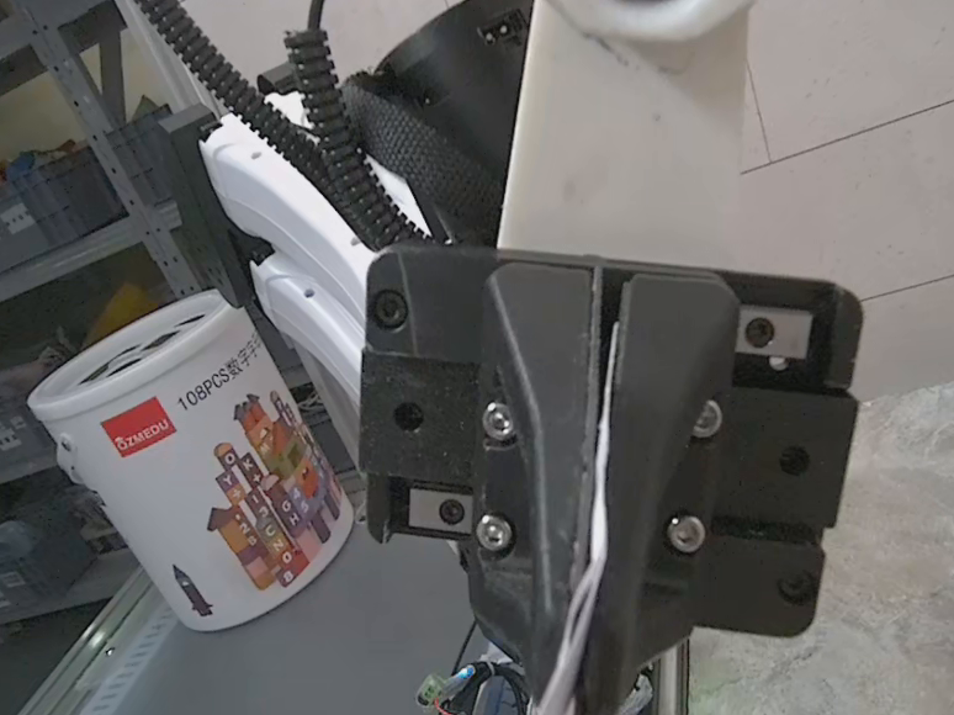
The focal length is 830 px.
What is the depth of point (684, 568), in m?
0.165
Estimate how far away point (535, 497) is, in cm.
12.8
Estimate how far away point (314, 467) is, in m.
0.727
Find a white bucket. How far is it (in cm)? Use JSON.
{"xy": [171, 417], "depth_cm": 63.7}
